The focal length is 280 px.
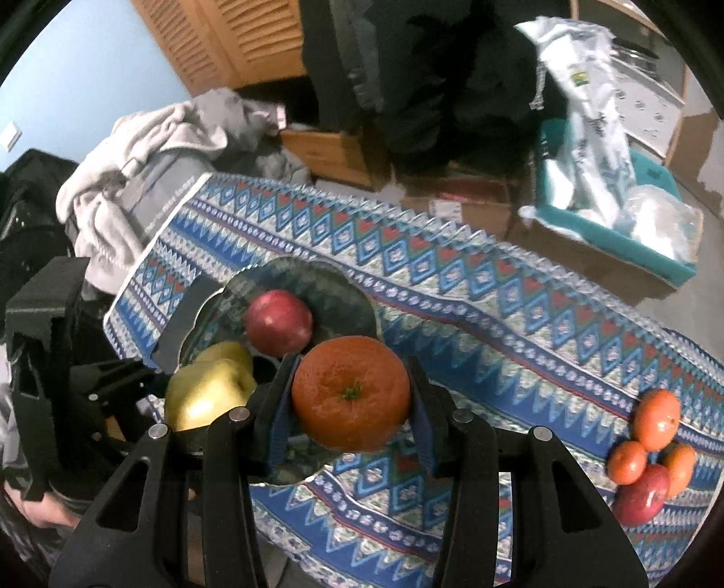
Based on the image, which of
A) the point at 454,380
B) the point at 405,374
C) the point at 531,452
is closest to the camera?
the point at 531,452

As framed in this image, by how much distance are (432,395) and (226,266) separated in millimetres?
388

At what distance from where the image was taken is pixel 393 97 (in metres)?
0.38

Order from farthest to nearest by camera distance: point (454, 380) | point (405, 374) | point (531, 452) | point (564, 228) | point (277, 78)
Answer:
point (277, 78)
point (564, 228)
point (454, 380)
point (405, 374)
point (531, 452)

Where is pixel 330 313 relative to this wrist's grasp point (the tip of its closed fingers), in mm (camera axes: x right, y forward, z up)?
(-24, 183, 13)

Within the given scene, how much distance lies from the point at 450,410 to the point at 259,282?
0.32 metres

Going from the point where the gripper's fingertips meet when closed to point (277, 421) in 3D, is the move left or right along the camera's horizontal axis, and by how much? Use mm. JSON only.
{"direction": "left", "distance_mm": 24}

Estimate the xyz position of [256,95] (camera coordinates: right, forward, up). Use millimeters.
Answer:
(-321, 742, 673)

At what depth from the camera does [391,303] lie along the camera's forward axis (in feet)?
0.97

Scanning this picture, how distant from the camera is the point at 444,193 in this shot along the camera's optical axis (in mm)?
657

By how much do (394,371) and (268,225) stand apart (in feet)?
1.18

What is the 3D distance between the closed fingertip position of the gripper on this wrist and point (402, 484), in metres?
0.15

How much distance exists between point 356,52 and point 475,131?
0.900 feet

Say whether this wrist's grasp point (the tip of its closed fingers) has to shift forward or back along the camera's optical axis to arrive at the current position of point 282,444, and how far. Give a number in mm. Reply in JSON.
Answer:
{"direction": "back", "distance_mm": 49}

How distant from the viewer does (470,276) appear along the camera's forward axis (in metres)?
0.26

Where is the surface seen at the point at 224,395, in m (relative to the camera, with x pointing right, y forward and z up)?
(-0.072, 0.141, -0.059)

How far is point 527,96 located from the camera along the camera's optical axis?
0.30 metres

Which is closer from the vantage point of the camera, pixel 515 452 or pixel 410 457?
pixel 515 452

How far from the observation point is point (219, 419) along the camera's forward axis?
72 mm

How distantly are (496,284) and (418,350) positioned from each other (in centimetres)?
9.9

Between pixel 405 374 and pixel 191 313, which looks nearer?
pixel 405 374

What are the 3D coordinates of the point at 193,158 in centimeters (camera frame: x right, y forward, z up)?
(-34.1, 48.8, 29.1)

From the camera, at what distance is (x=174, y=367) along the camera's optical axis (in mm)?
322

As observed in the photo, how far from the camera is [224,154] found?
67.3cm

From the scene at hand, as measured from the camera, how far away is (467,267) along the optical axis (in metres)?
0.27

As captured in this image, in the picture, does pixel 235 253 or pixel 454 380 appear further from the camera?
pixel 235 253

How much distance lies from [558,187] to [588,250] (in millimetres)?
119
